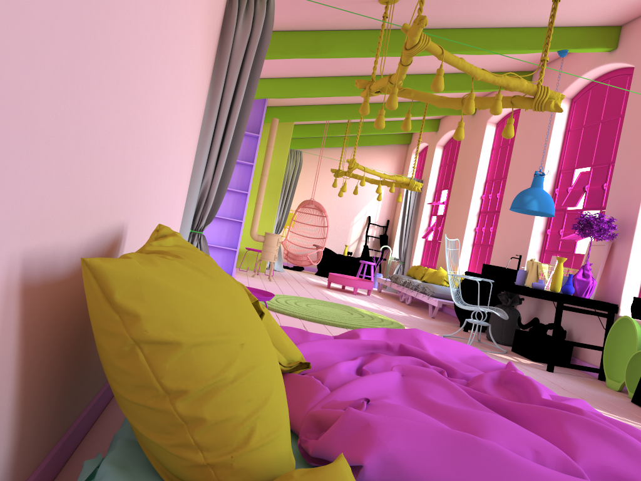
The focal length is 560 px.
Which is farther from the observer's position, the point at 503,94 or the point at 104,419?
the point at 503,94

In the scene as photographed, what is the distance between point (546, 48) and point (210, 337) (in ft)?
14.3

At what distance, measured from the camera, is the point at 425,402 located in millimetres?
2022

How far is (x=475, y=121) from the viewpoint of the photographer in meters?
10.7

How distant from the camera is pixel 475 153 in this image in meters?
10.4

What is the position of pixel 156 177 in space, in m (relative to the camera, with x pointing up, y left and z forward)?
(0.33, 0.78, 2.63)

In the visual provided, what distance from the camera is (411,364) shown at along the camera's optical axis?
2.53 m

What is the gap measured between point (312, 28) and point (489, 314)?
452 centimetres

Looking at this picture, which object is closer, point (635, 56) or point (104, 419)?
point (104, 419)

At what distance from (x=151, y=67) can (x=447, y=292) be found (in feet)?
25.1

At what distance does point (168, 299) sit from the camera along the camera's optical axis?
49.0 inches

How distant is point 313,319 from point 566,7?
431 centimetres

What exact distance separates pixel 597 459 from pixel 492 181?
338 inches

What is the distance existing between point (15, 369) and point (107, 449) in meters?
0.90

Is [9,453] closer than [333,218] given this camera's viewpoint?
Yes

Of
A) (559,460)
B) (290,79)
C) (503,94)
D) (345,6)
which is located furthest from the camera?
(503,94)

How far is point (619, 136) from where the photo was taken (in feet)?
22.1

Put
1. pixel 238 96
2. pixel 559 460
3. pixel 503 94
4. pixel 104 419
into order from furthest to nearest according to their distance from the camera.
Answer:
1. pixel 503 94
2. pixel 238 96
3. pixel 104 419
4. pixel 559 460

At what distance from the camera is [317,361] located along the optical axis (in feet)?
7.78

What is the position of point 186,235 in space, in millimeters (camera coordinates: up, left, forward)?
(85, 1024, 4253)

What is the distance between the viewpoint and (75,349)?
1718mm

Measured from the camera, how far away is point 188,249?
1.76 m

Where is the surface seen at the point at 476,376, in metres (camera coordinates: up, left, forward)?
(-0.56, -0.68, 2.43)
